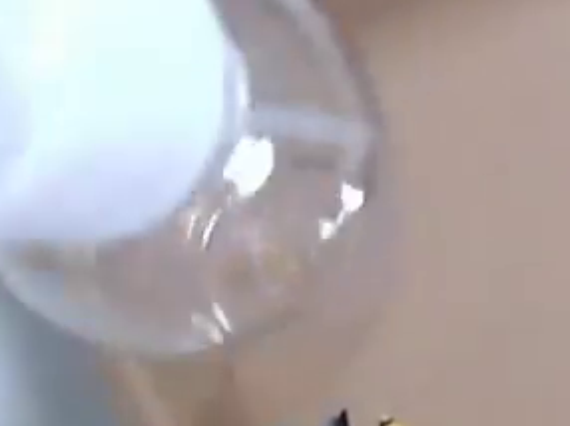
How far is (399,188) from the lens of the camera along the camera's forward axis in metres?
0.180

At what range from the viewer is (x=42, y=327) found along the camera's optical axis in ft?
0.597

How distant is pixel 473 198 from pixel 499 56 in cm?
3.0

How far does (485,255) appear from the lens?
0.175 meters

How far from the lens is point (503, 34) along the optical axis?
0.181 meters

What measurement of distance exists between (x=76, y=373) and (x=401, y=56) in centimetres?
9.0

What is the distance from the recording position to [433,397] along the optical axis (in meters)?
0.174

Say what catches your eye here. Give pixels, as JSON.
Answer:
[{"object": "clear bottle", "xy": [226, 221]}]

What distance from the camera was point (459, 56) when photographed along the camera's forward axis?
18.2cm

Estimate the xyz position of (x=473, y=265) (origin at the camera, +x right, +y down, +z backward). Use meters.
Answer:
(0.037, 0.010, -0.175)

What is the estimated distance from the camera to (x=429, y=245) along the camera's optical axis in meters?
0.177

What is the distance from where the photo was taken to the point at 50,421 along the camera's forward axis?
17.9 cm

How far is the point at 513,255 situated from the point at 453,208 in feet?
0.050

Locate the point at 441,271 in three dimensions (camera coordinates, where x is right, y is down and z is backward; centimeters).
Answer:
(3.1, 1.2, -17.6)
